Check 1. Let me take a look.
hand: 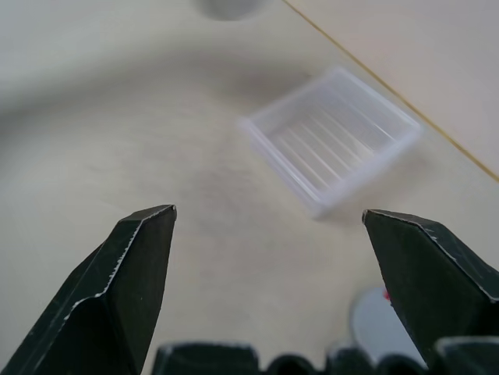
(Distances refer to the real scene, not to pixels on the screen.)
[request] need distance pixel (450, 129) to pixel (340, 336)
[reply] About 0.22 m.
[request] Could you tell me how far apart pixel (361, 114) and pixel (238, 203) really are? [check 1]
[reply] About 0.14 m.
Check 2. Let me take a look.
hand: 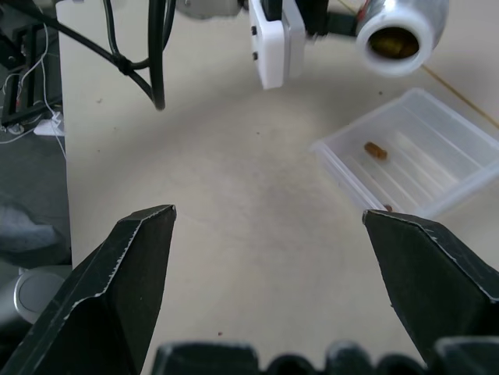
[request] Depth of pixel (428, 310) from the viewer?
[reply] About 0.07 m.
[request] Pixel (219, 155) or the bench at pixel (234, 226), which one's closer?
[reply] The bench at pixel (234, 226).
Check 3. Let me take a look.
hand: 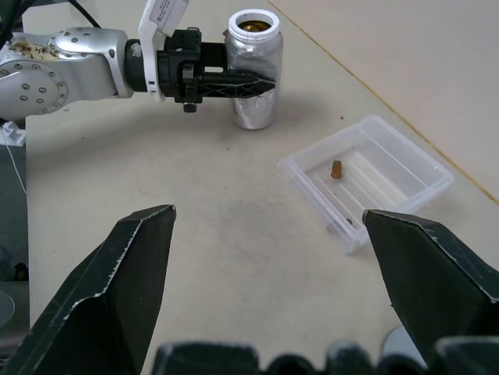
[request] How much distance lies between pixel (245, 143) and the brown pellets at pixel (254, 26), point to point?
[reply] About 0.11 m.
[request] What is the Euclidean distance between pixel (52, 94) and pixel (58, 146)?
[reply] About 0.08 m.
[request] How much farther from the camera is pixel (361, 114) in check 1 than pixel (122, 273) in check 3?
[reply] 0.22 m.
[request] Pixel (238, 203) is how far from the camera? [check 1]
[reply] About 0.25 m.
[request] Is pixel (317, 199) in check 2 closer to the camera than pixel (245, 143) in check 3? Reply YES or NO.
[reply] YES.
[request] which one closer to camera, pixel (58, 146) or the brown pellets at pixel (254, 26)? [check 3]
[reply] The brown pellets at pixel (254, 26).
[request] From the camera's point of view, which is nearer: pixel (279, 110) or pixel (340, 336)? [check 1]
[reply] Pixel (340, 336).
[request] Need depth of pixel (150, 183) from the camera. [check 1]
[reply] About 0.26 m.
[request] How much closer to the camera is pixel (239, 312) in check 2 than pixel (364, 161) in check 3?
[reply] 0.07 m.
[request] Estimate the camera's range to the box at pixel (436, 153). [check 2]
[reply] About 0.27 m.
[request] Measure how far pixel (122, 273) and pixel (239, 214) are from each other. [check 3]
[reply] About 0.22 m.
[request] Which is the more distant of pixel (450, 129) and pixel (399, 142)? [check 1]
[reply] Pixel (450, 129).
